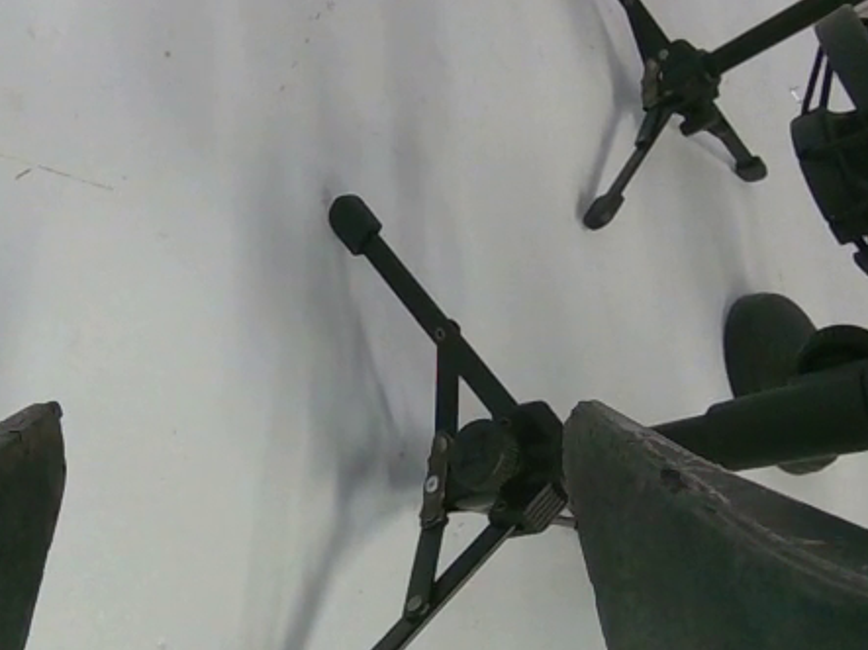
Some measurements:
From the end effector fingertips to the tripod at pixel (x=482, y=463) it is 0.121 m.
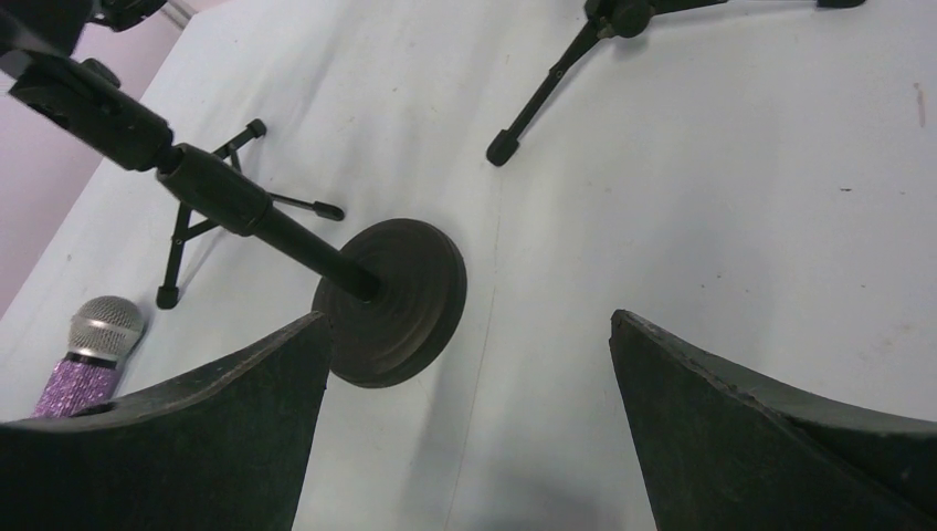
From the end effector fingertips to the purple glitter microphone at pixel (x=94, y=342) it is 0.390 m.
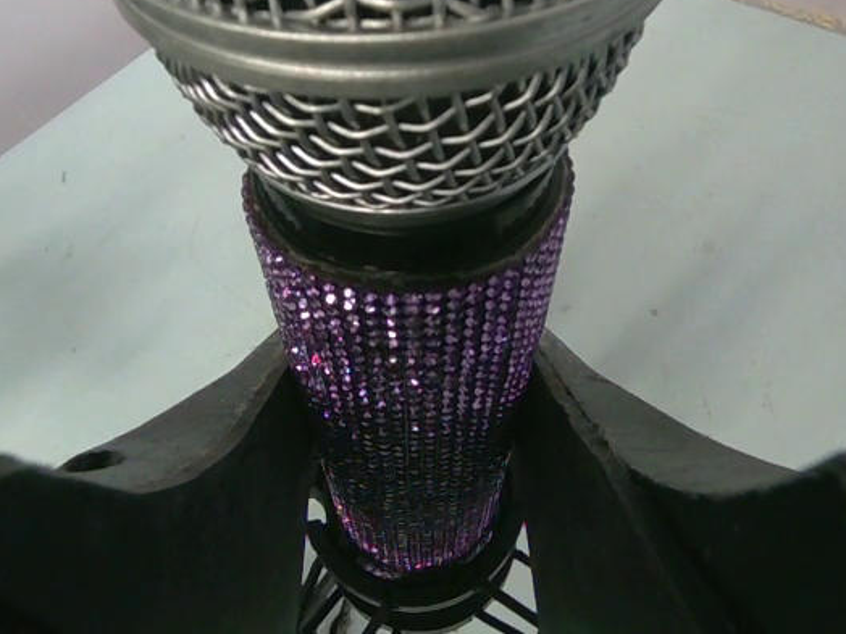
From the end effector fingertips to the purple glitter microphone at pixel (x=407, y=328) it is 0.072 m.
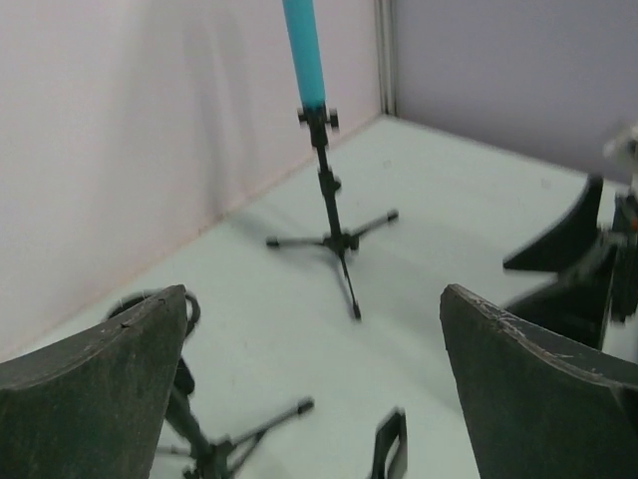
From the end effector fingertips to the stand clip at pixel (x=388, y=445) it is 0.119 m.
